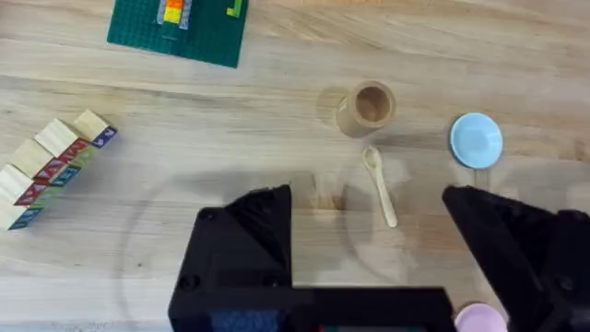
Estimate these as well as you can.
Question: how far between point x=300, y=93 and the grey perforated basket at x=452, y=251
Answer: I can't answer that: there isn't a grey perforated basket in the photo.

Question: So how far away from us is the spoon in this picture?
Answer: 17.6 in

